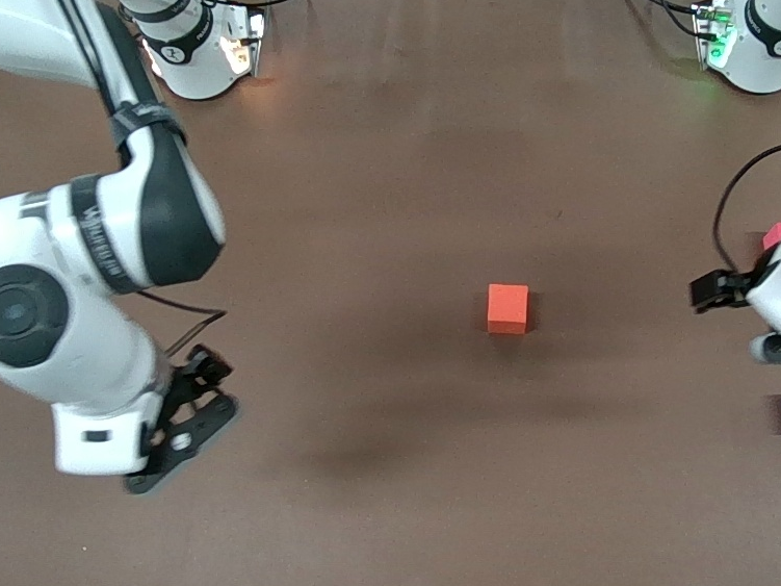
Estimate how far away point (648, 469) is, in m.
1.038
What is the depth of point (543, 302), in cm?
115.1
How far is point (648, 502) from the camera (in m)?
1.023
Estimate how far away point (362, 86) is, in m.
1.299
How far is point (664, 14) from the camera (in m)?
1.346
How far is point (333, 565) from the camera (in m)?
1.002
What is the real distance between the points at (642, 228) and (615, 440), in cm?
37.3
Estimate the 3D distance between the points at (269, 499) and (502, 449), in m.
0.361
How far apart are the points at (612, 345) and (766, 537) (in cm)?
36.1
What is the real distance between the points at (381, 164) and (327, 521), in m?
0.617
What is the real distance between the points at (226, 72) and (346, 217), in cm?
37.8
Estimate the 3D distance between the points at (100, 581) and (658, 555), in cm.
81.2
